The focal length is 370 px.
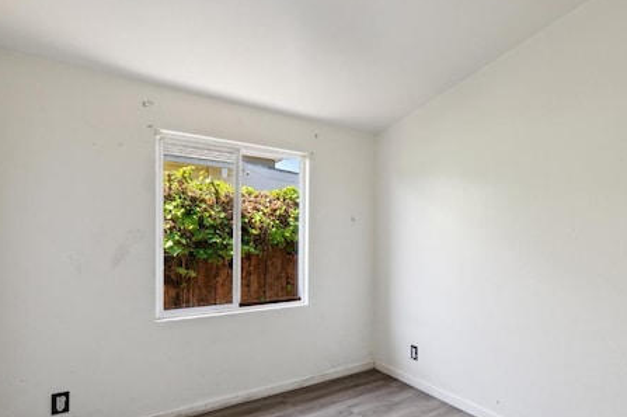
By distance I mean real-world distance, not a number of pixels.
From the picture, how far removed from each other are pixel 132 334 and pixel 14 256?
0.79m

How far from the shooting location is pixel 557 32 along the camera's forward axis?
2165mm

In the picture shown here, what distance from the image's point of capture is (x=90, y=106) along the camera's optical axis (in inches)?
101

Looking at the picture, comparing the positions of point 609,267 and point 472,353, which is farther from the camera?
point 472,353

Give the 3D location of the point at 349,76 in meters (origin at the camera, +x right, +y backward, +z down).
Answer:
(0.29, -2.72, -0.95)

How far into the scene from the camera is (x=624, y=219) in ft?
5.80

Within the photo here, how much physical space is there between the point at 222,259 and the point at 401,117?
6.58ft

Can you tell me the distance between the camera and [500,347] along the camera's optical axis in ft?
7.66

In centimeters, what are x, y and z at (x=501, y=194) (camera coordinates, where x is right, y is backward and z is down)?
(134, -243, -10)

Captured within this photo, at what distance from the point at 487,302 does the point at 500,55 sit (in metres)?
1.75

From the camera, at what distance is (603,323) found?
1803 millimetres

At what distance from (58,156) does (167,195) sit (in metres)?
0.64

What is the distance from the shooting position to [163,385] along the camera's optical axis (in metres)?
2.63

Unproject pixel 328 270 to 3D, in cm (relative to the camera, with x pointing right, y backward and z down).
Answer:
(17, -336, 58)

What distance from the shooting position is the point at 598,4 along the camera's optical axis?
197cm

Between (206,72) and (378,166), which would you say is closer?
(206,72)

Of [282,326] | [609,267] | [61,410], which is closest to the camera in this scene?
[609,267]

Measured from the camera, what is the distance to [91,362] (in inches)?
96.2

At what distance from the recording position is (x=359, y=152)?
3.60 metres

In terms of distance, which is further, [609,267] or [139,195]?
[139,195]

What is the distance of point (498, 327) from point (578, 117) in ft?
4.75

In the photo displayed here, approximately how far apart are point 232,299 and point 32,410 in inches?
50.7

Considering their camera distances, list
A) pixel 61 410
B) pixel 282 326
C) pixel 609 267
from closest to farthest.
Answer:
pixel 609 267 → pixel 61 410 → pixel 282 326
